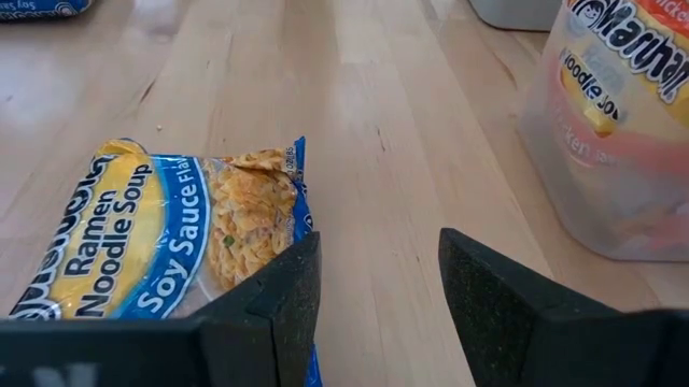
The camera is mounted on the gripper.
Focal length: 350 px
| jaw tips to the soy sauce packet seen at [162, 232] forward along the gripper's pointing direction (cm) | 3 |
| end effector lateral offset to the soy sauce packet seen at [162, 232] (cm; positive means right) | -8 |
